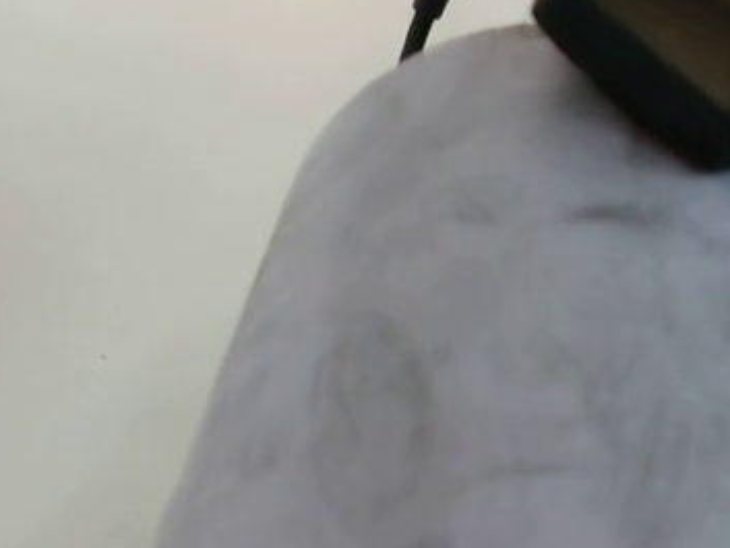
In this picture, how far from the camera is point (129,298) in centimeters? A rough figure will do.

53 cm

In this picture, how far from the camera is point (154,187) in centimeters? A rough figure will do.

60 cm

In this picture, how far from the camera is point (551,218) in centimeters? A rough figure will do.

11 cm

